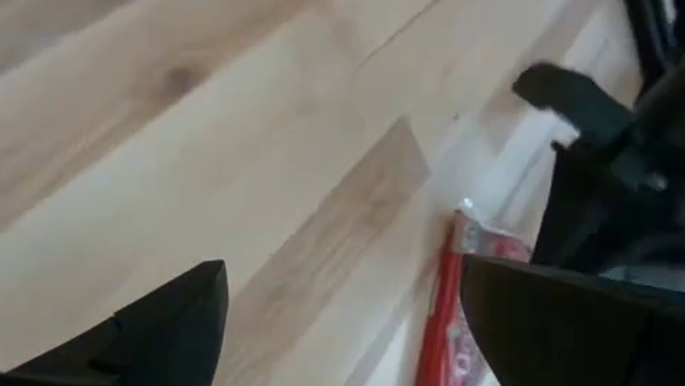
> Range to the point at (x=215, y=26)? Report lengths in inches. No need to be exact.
9 in.
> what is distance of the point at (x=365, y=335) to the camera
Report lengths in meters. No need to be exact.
0.29 m.
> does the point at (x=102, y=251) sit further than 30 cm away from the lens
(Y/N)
N.
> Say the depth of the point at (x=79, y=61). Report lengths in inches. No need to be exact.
7 in.
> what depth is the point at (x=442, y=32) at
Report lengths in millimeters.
378 mm.
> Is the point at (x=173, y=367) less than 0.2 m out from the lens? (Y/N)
Y.
